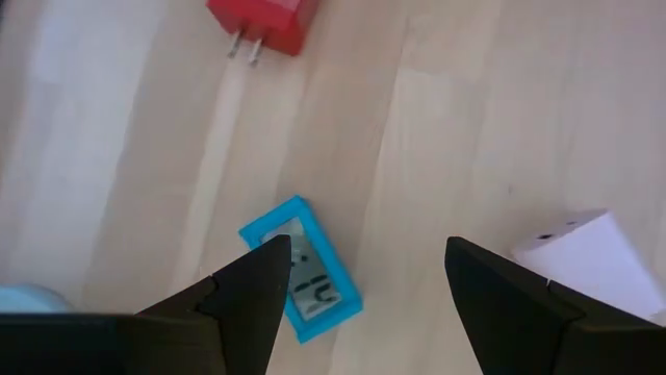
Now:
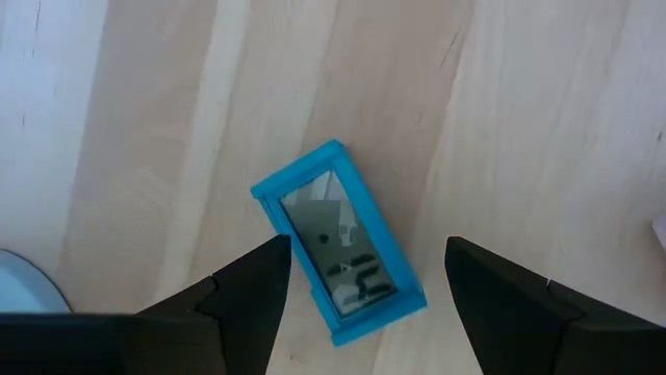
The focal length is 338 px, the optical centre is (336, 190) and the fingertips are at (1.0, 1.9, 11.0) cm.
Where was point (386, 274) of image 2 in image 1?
[335, 288]
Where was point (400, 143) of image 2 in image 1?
[343, 196]
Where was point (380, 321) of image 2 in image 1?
[331, 322]
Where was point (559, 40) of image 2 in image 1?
[445, 128]
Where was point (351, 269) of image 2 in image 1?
[311, 286]
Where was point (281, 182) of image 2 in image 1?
[260, 226]
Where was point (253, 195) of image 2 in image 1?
[240, 235]
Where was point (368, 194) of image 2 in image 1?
[322, 232]
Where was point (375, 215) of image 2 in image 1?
[326, 247]
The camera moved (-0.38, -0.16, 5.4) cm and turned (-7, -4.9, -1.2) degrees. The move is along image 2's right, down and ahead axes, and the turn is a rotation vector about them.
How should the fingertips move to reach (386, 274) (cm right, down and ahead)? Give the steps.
Same point in image 1: (335, 288)
Lens distortion: small
Corrected for the turn = (335, 288) rotated by (7, 4.9, 1.2) degrees = (362, 245)
Parallax in y = 245 - 274 = -29 px
Pixels from centre = 245 - 190 = 55 px
Depth = (focal length * move down - pixels from centre * move ahead) / parallax = (338 * (-0.16) - 55 * 5.4) / (-29) = (-54.08 - 297) / (-29) = -351.08 / (-29) = 12.1 cm
Right of the camera = (x - centre x) * depth / focal length = (386 - 336) * 12.1 / 338 = 1.8 cm
Down from the camera = (y - centre y) * depth / focal length = (274 - 190) * 12.1 / 338 = 3.0 cm
From the fingertips = (right, down, depth) - fingertips = (1.8, 3.0, 12.1) - (1.0, 1.9, 11.0) = (0.8, 1.1, 1.1) cm
Between the fingers? maybe
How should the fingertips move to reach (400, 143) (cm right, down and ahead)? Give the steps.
Same point in image 1: (343, 196)
Lens distortion: small
Corrected for the turn = (343, 196) rotated by (7, 4.9, 1.2) degrees = (372, 155)
Parallax in x = 372 - 400 = -28 px
Pixels from centre = 372 - 336 = 36 px
Depth = (focal length * move right - pixels from centre * move ahead) / parallax = (338 * (-0.38) - 36 * 5.4) / (-28) = (-128.44 - 194.4) / (-28) = -322.84 / (-28) = 11.5 cm
Right of the camera = (x - centre x) * depth / focal length = (400 - 336) * 11.5 / 338 = 2.2 cm
Down from the camera = (y - centre y) * depth / focal length = (143 - 190) * 11.5 / 338 = -1.6 cm
From the fingertips = (right, down, depth) - fingertips = (2.2, -1.6, 11.5) - (1.0, 1.9, 11.0) = (1.2, -3.5, 0.5) cm
Between the fingers? no
